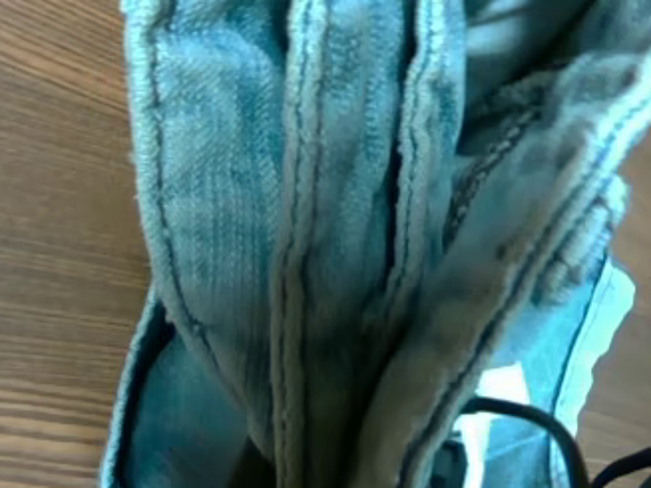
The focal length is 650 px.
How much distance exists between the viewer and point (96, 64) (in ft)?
0.870

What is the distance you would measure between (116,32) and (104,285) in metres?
0.107

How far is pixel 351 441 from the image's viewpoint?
8.7 cm

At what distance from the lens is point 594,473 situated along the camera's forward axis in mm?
493

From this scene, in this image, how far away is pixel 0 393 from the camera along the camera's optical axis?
26.3 cm

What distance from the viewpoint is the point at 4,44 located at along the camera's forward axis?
0.810ft

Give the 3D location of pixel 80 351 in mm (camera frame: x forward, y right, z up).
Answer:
(278, -105, -46)

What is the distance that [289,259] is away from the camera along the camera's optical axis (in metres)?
0.088

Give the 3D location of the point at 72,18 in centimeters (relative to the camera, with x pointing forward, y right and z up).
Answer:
(25.8, -10.2, 9.1)

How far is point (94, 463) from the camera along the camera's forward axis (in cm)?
28.8

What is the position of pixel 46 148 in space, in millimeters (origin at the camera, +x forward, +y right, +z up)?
(260, -112, 39)

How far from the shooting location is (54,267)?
0.268 metres

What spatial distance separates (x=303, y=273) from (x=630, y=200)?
1.472ft

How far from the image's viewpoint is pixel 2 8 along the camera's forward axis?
245 millimetres
